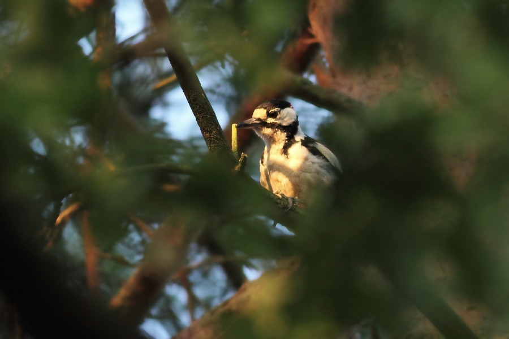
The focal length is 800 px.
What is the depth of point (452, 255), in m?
0.511
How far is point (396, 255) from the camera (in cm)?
51.8
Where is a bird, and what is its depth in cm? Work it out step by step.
Position in the image: (289, 153)
Opposite edges: (259, 104), (312, 188)
Apparent size = √((312 - 259)² + (188 - 104)²) = 99 px
Physical size ≈ 11.0 cm
Distance = focal length × physical size / apparent size = 800 × 11.0 / 99 = 88.9 cm
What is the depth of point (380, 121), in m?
0.543
